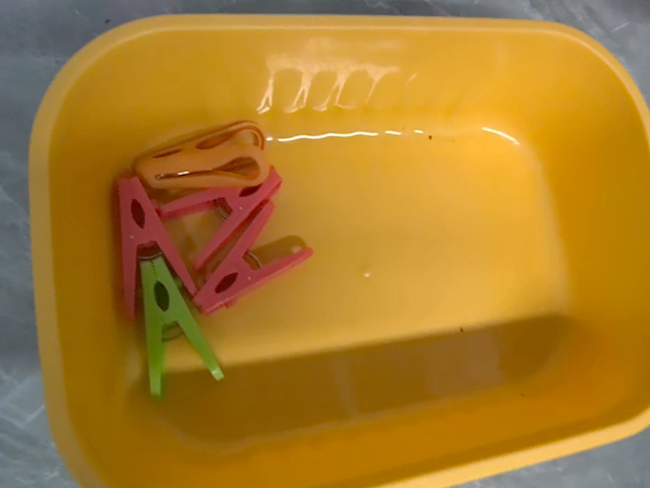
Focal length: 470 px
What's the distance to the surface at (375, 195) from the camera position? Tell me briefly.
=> Close to 243 mm.
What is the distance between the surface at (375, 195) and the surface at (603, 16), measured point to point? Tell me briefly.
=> About 204 mm.
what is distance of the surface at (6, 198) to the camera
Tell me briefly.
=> Somewhere near 216 mm.
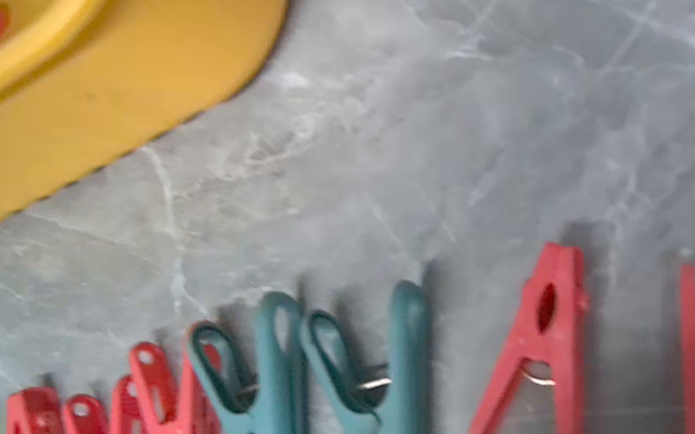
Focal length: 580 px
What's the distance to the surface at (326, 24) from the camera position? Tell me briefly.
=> Close to 199 mm.
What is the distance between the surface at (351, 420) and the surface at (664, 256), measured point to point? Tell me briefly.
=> About 89 mm.
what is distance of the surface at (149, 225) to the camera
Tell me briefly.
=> Somewhere near 227 mm.
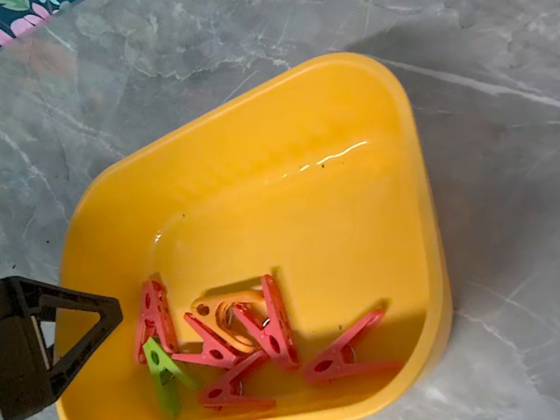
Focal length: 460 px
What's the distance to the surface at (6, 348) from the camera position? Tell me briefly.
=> Close to 208 mm.
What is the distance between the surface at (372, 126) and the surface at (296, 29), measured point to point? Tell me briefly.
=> About 120 mm.
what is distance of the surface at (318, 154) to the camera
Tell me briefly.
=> Somewhere near 296 mm.
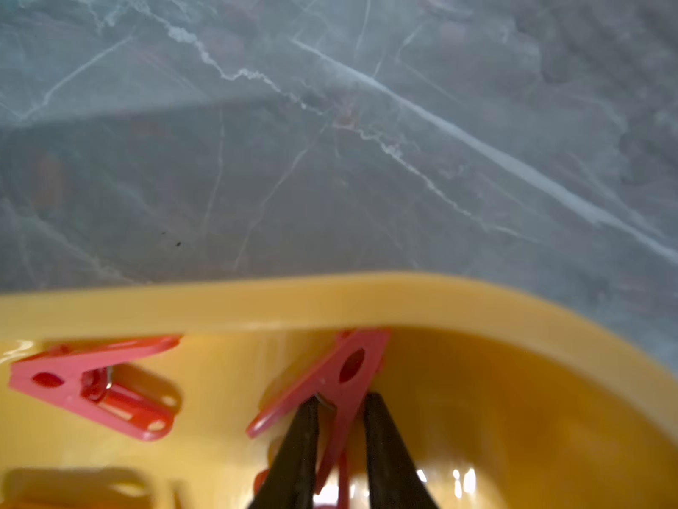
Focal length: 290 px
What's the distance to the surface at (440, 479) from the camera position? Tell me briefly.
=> Close to 99 mm.
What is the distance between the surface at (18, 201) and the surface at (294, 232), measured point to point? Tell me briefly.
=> About 110 mm.
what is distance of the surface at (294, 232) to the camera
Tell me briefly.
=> Somewhere near 102 mm.
